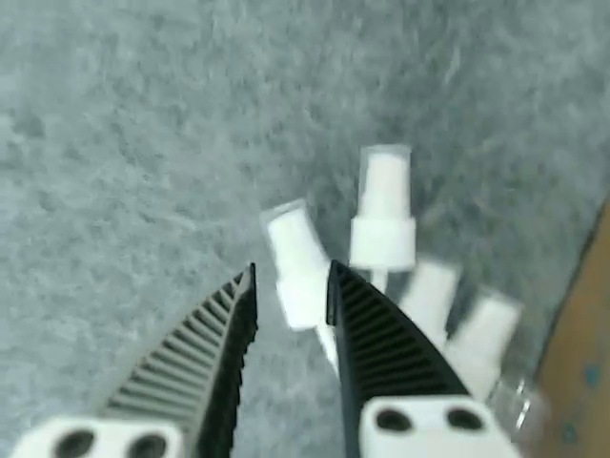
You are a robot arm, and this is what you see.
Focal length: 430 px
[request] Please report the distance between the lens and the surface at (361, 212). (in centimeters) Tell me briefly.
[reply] The depth of the surface at (361, 212) is 16.3 cm.
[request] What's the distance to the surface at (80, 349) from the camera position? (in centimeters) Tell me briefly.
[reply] The surface at (80, 349) has a depth from the camera of 17.3 cm.
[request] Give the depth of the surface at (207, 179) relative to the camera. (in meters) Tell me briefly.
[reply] From where the picture was taken, the surface at (207, 179) is about 0.174 m away.
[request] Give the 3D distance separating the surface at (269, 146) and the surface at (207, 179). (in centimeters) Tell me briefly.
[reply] The distance from the surface at (269, 146) to the surface at (207, 179) is 2.9 cm.
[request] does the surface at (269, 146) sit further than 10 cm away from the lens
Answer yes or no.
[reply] yes
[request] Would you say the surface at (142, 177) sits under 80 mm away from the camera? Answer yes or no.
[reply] no
